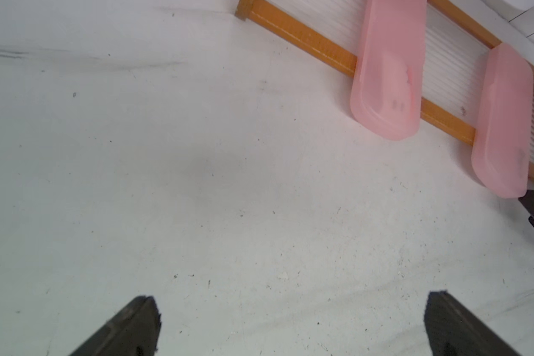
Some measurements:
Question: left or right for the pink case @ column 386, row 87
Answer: right

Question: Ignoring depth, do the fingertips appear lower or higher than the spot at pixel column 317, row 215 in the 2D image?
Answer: lower

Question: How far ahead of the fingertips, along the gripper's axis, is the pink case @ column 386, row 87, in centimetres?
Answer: about 21.5 centimetres

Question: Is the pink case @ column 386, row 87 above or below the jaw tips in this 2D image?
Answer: above

